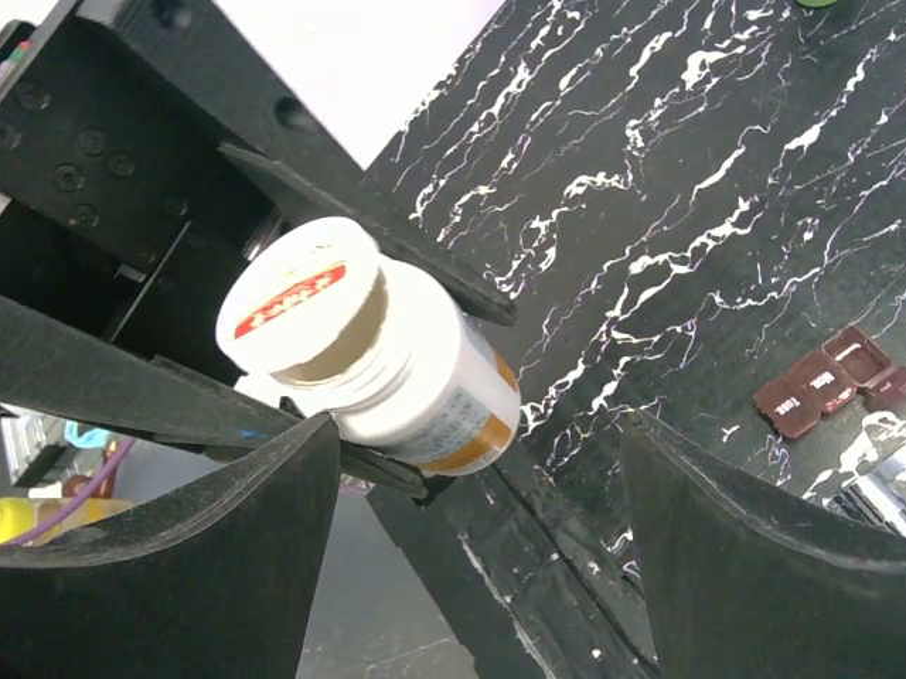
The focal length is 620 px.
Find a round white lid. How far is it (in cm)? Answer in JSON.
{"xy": [303, 286], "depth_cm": 13.1}
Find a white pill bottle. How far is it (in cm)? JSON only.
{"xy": [341, 324], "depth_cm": 12.2}
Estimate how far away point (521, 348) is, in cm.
56.8
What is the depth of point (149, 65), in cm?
13.2
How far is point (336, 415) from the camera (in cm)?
14.6
